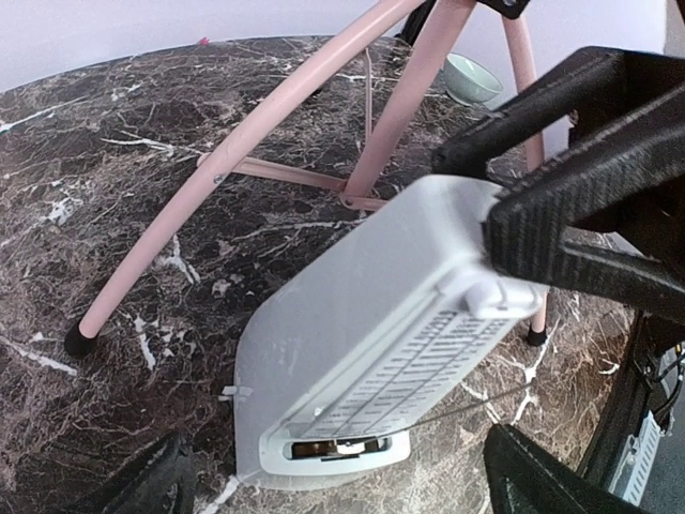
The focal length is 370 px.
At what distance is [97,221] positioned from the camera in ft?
0.841

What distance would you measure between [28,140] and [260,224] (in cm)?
26.7

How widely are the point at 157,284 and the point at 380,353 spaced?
0.684 feet

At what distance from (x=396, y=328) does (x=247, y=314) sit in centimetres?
19.1

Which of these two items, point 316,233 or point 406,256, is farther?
point 316,233

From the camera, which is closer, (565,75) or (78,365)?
(565,75)

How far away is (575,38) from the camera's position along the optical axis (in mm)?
495

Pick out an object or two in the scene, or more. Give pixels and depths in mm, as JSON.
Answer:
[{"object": "metronome", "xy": [364, 321], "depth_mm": 93}]

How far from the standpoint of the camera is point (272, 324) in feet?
0.539

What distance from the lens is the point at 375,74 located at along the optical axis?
54.3cm

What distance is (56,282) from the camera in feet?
0.717

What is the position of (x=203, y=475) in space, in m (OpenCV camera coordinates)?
(-0.079, 0.133, 0.188)

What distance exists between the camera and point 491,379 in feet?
0.959

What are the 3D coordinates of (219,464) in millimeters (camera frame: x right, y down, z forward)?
(-70, 127, 196)

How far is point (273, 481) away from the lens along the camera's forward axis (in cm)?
17.2

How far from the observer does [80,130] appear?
11.80 inches

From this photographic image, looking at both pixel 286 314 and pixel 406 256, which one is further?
pixel 286 314

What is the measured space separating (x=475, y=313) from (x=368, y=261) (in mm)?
33
